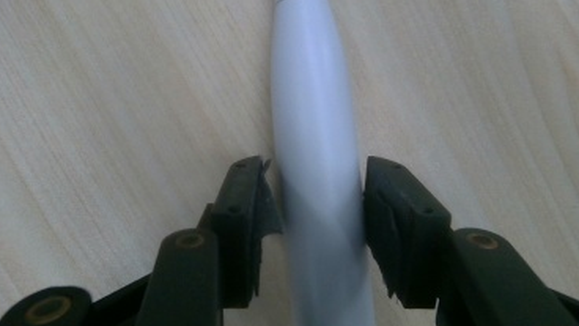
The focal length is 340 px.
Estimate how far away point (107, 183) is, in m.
0.118
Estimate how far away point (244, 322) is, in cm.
12.3
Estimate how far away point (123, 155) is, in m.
0.118
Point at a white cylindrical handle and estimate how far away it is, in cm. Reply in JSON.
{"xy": [312, 103], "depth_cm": 8.7}
